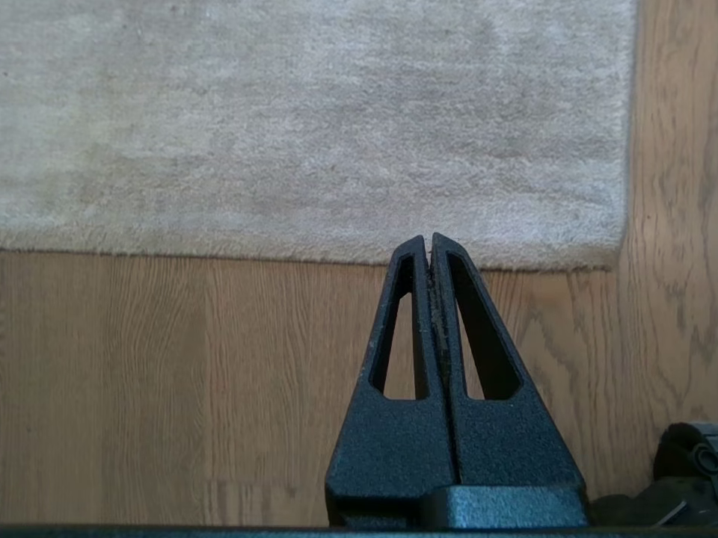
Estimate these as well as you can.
Taking depth into account, what's the distance between pixel (493,75) and pixel (606,252)?
Options: 243mm | 705mm | 414mm | 142mm
243mm
How far is pixel (520,317) away from pixel (284,393)?
Options: 32mm | 142mm | 303mm | 67mm
303mm
I want to know how far pixel (284,393) is from the camera.
Options: 604mm | 275mm
604mm
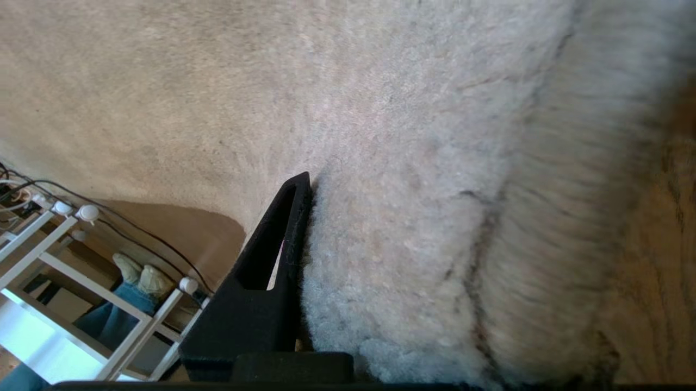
Taking depth into account, what's the distance between pixel (154,265) and pixel (130,296)?
Options: 210mm | 134mm | 54mm | 85mm
210mm
How far is pixel (100,105) away from pixel (120,121) in mm?
26mm
I want to know how far pixel (100,105) is from the camera.
Options: 408mm | 208mm
408mm
